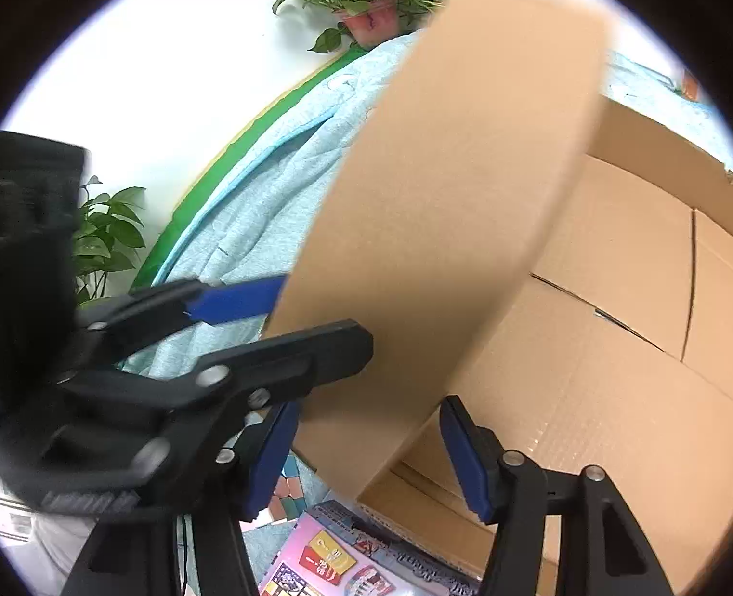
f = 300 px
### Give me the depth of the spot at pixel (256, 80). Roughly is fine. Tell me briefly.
554 mm.

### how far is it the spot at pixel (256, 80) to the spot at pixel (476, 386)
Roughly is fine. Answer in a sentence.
It comes to 790 mm.

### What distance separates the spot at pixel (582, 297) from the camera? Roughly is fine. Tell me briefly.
Depth: 166 mm.

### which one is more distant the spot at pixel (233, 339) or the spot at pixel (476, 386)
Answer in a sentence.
The spot at pixel (233, 339) is deeper.

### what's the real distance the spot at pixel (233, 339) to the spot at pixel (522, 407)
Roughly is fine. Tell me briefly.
roughly 265 mm

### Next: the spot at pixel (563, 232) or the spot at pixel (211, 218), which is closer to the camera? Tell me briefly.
Going with the spot at pixel (563, 232).

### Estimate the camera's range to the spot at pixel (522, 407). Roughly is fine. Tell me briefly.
Around 158 mm.

